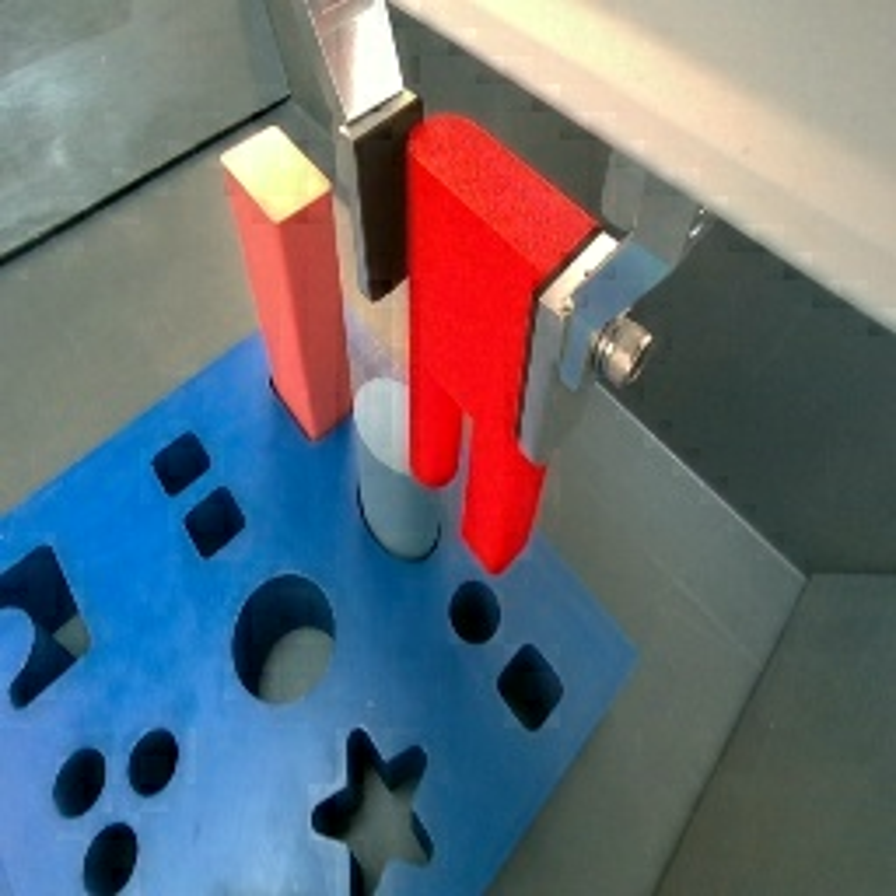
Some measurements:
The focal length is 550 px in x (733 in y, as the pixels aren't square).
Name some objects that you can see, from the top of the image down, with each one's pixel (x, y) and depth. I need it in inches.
1. red rectangular peg: [281, 204]; 7.8 in
2. gray cylinder peg: [400, 512]; 9.0 in
3. blue board with holes: [215, 680]; 8.8 in

